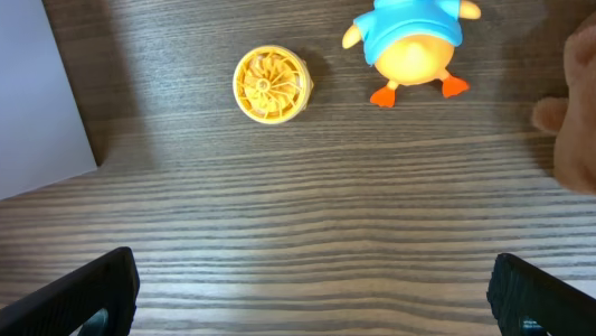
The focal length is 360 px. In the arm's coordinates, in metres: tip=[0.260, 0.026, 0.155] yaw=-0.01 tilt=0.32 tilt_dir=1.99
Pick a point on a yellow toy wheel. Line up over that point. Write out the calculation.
Yellow toy wheel: pixel (272, 77)
Spot straight below the gripper: (352, 149)
Offset right in the picture ≈ -0.052 m
Offset up in the picture ≈ 0.049 m
Picture right, in the arm's axes = (cos(yaw), sin(yaw)) = (cos(-0.01), sin(-0.01)) = (1.000, -0.010)
Picture up, in the arm's axes = (-sin(yaw), cos(yaw)) = (0.010, 1.000)
Move = offset right × picture right + offset up × picture up = -0.052 × (1.000, -0.010) + 0.049 × (0.010, 1.000) = (-0.052, 0.050) m
Target = tip + move = (0.260, 0.026) + (-0.052, 0.050) = (0.208, 0.076) m
Distance to move = √((-0.052)² + 0.050²) = 0.072 m
Already lined up (within 0.02 m)? 0.072 ≥ 0.02, so no
